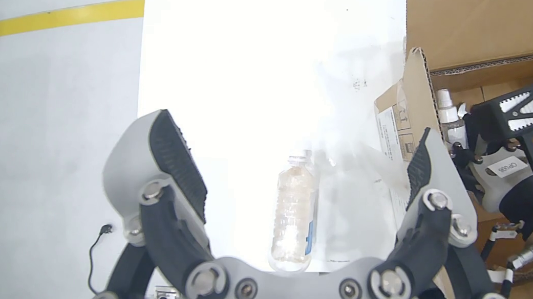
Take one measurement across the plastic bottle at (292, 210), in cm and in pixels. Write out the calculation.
Actual span: about 6.3 cm
Endpoints: (276, 209), (314, 212)
Span in pixels = sqrt((314 - 276)^2 + (212 - 209)^2) = 38 px
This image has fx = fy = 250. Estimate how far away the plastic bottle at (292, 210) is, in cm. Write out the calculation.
Distance = focal length * actual span / span in pixels = 250 * 6.3 / 38 = 41.4 cm
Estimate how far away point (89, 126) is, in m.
1.114
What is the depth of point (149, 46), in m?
0.464
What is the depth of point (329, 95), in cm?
43.8
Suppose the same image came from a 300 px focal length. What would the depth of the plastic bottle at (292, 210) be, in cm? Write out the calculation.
Distance = focal length * actual span / span in pixels = 300 * 6.3 / 38 = 49.7 cm
